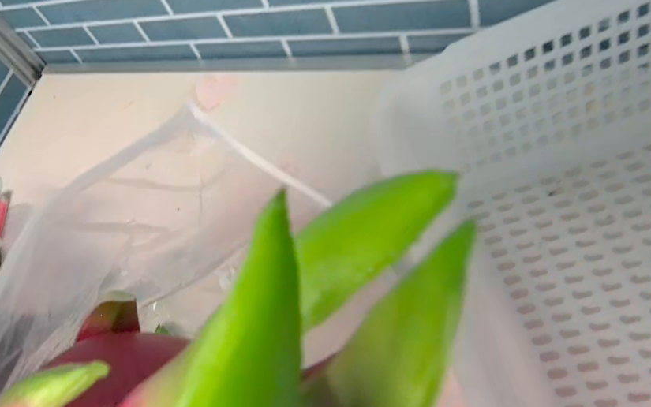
- Next, the distance between the white perforated basket at column 648, row 314 and the point at column 642, row 397. Use mm. No need to be exact. Leave out the unit.
= 45
- For the point at column 218, row 87 and the point at column 528, row 83, whose distance to the camera is larger?
= point at column 218, row 87
- What's the distance from my viewpoint to the white perforated basket at column 648, row 314? Use mm. No need to be exact. Leave out the unit.
= 379
- Find the depth of the point at column 619, row 96. Use mm. No need to be exact. Leave out the unit.
= 410
- Estimate depth: the point at column 296, row 328. Use mm. No need to be exact. Leave out the unit.
= 76
- I want to know how far the point at column 371, row 63 is from the camera. Use mm. No need to be exact. Leave out the unit.
= 531
